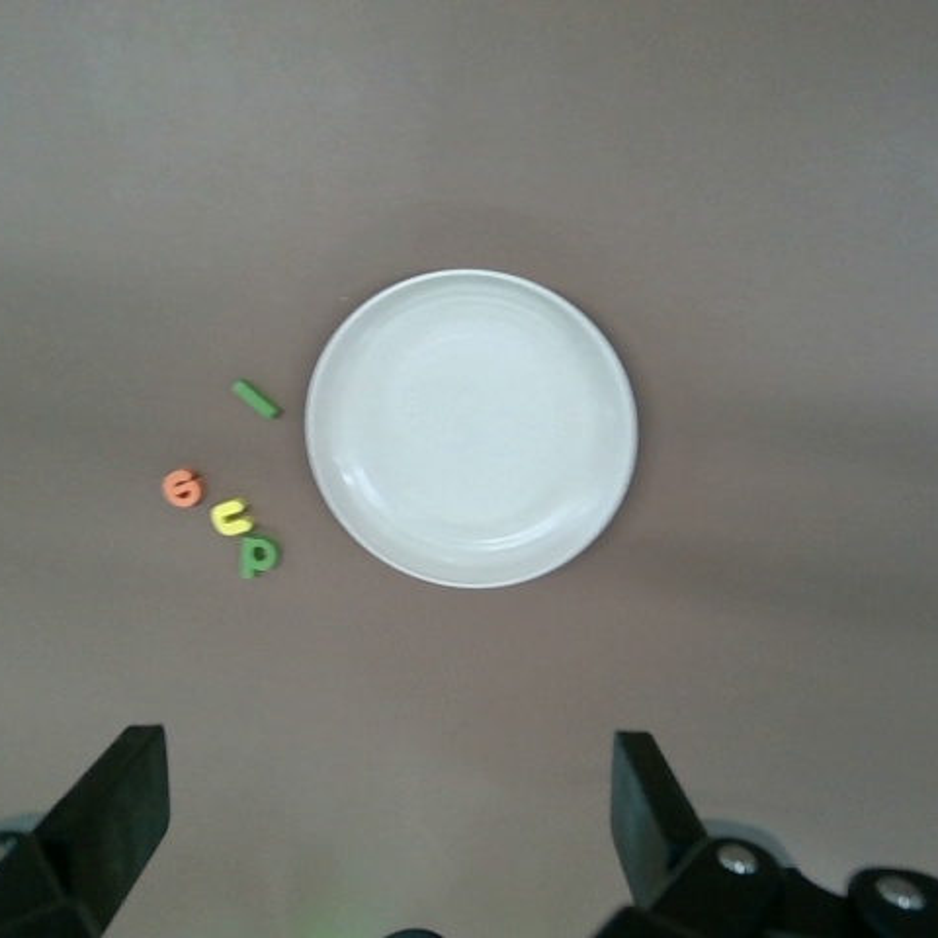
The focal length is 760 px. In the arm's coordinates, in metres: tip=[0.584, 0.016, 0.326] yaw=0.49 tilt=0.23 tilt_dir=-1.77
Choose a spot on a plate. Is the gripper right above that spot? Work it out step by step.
Plate: pixel (473, 411)
Where the gripper would land: (501, 418)
Gap right in the picture ≈ -0.017 m
Gap up in the picture ≈ 0.004 m
Picture right, in the arm's axes = (cos(yaw), sin(yaw)) = (cos(0.49), sin(0.49)) = (0.882, 0.471)
Picture up, in the arm's axes = (-sin(yaw), cos(yaw)) = (-0.471, 0.882)
Move = gap right · picture right + gap up · picture up = -0.017 · (0.882, 0.471) + 0.004 · (-0.471, 0.882) = (-0.017, -0.004) m
Target = tip + move = (0.584, 0.016) + (-0.017, -0.004) = (0.567, 0.012) m
Length of the move = √((-0.017)² + (-0.004)²) = 0.017 m
Lined up (within 0.02 m)? 0.017 < 0.02, so yes
